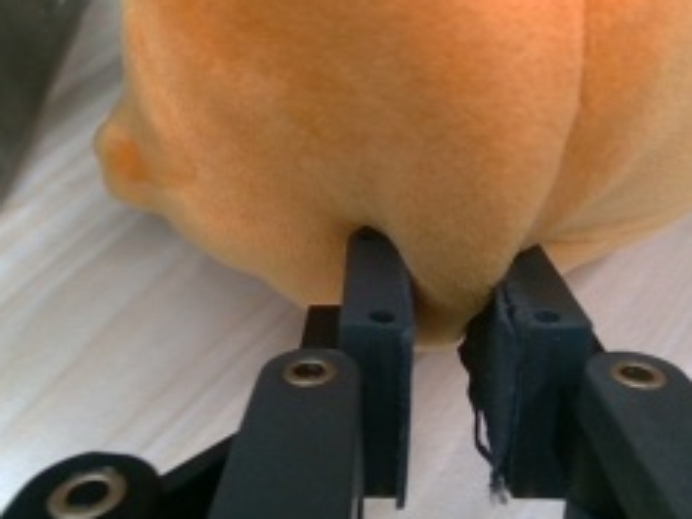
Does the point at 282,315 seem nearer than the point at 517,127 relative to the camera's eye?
No

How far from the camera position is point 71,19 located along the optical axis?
201mm

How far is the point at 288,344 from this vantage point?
151 millimetres

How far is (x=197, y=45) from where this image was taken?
0.285ft

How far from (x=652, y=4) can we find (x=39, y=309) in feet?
0.478

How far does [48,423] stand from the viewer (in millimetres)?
145

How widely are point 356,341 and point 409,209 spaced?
0.068 feet

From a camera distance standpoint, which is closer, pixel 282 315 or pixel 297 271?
pixel 297 271

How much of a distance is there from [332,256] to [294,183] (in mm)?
15

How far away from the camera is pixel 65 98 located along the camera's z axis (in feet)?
0.629

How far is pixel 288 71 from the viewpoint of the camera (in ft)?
0.319

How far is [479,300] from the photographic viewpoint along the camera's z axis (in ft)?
0.302

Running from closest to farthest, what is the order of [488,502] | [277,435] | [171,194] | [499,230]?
[277,435] → [499,230] → [171,194] → [488,502]

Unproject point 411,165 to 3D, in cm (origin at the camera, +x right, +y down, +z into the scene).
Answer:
(0.9, -1.2, 8.2)

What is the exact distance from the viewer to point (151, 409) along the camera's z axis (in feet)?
0.476

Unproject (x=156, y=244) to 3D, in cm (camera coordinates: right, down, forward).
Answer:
(-4.8, -0.4, 16.6)

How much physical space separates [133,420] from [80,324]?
29mm
